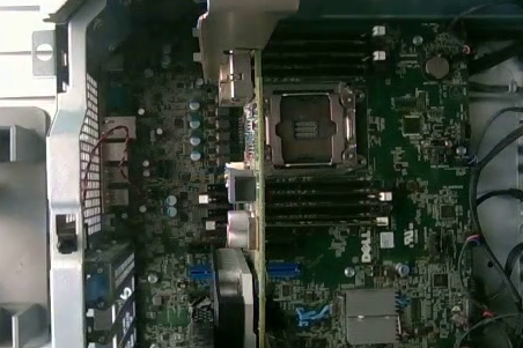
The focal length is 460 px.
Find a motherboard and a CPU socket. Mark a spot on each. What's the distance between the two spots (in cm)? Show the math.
Motherboard: at (360, 110), depth ~ 38.4 cm
CPU socket: at (311, 119), depth ~ 38.0 cm
Difference in the image plane ~ 4.3 cm
Depth difference = 38.4 - 38.0 = 0.4 cm
Total distance = sqrt(difference in the image plane**2 + depth difference**2) = sqrt(4.3**2 + 0.4**2) = 4.3 cm
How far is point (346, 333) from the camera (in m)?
0.380
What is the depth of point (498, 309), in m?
0.389
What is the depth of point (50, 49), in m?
0.244
